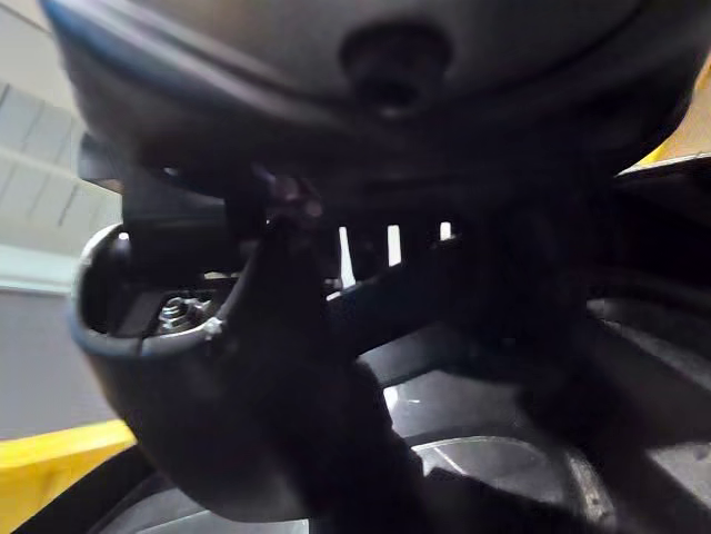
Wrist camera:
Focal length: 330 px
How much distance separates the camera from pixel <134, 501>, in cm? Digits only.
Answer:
13.2
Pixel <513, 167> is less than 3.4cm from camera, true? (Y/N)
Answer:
N
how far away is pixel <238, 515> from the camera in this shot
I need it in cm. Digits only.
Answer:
6.6
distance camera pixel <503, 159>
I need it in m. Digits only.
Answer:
0.061
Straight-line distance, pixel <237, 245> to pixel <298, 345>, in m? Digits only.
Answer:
0.022
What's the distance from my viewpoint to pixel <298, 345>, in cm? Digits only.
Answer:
6.3
